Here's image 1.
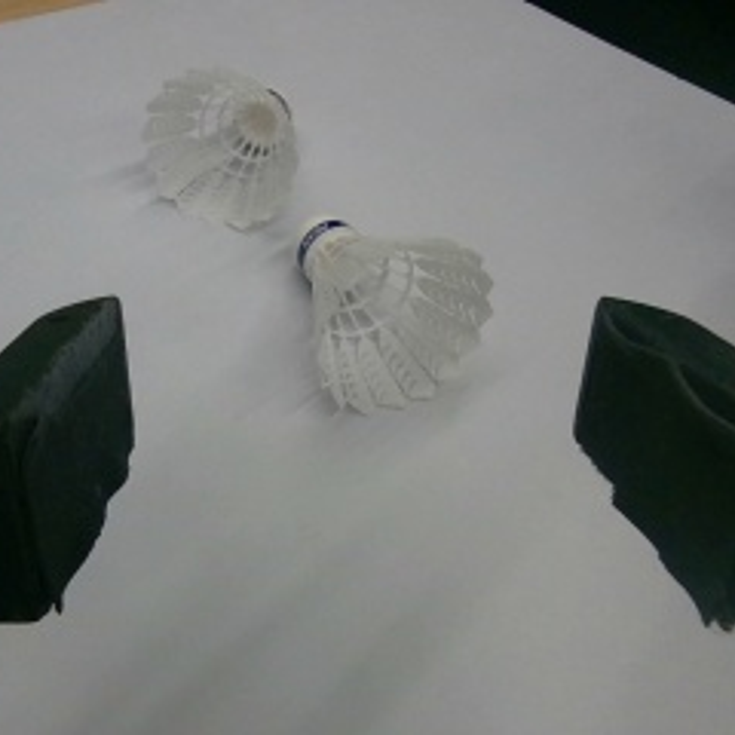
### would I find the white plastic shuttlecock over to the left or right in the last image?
Left.

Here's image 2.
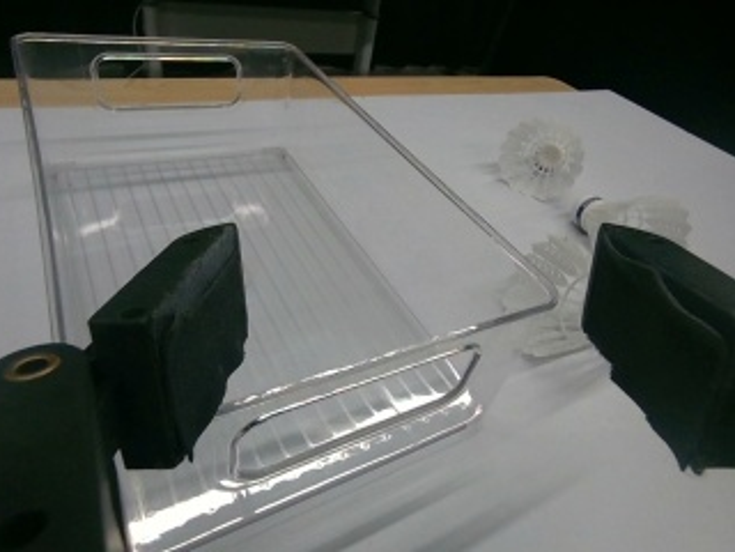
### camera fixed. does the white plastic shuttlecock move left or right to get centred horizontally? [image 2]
Left.

